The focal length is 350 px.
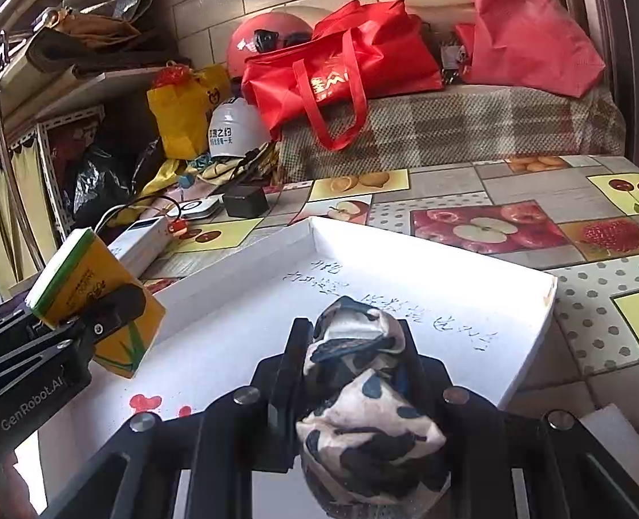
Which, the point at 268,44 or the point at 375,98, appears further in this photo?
the point at 268,44

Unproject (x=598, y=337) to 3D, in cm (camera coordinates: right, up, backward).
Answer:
(18.8, -5.8, -18.0)

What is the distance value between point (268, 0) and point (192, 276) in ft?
3.194

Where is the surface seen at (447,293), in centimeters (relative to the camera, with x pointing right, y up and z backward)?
(9.7, -2.7, -25.5)

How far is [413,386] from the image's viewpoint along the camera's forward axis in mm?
85

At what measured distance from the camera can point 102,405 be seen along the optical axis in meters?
0.217

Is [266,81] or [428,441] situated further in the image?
[266,81]

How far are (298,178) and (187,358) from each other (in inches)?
22.09

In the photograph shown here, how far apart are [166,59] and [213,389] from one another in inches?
41.83

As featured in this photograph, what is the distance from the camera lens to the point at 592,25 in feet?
1.531

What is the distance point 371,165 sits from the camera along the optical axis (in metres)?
0.694

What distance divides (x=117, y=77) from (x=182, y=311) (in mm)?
759

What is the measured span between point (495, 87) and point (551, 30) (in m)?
0.170

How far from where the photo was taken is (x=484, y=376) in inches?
7.32

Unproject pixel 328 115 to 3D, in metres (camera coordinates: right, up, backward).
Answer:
(0.015, 0.283, -0.654)

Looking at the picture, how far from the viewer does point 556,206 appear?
1.138ft

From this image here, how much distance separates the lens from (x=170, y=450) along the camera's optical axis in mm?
71

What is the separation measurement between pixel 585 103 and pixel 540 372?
0.568 m

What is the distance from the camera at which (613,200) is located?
0.319 meters

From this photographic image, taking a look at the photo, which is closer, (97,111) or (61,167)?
(61,167)

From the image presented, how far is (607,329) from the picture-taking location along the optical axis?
18.2 centimetres

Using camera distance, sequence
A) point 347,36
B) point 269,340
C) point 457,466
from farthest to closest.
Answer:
1. point 347,36
2. point 269,340
3. point 457,466

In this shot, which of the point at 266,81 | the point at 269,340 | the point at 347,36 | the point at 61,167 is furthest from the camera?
the point at 61,167
